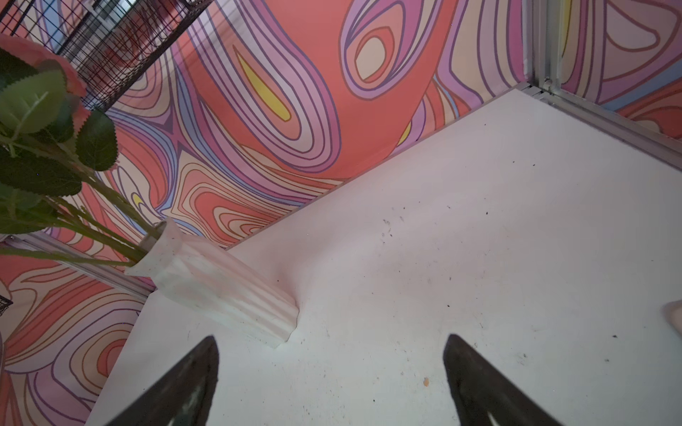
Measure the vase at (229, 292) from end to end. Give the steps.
Actual size ≈ 23.2 cm
Endpoints: (151, 248), (294, 329)
Size in pixels = √((294 − 151)² + (329 − 248)²) = 164 px
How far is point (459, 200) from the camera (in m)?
0.364
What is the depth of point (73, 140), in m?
0.203
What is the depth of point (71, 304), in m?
0.667
